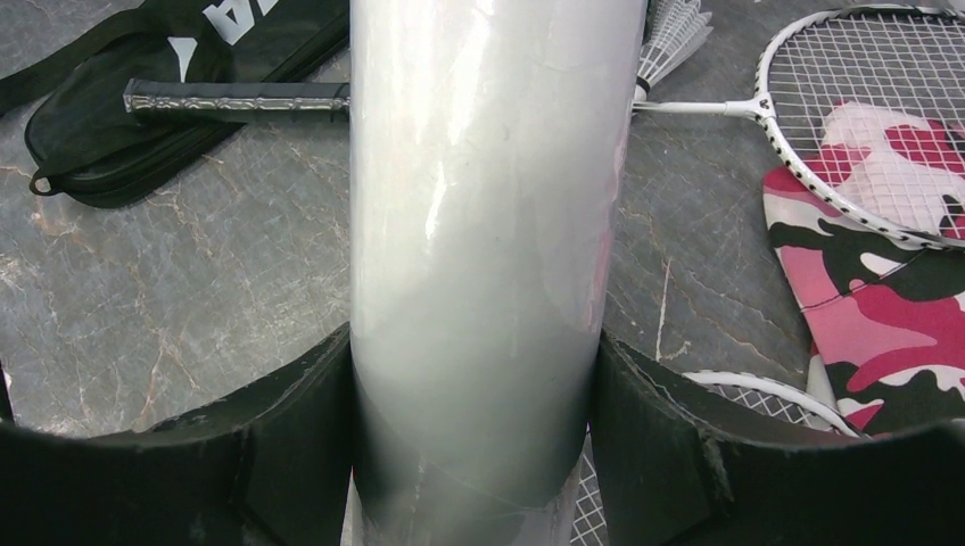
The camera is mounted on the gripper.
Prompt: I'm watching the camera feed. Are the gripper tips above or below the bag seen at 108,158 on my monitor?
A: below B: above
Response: A

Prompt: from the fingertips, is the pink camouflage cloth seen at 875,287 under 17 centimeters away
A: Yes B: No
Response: B

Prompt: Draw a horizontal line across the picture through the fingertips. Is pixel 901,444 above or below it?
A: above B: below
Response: B

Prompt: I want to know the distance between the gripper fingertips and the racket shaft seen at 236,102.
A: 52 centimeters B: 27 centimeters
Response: B

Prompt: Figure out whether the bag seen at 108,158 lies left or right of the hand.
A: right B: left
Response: B

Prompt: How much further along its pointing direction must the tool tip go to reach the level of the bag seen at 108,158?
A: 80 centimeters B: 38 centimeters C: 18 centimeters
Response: C

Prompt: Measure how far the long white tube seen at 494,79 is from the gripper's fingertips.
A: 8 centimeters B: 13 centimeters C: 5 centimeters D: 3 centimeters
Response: A

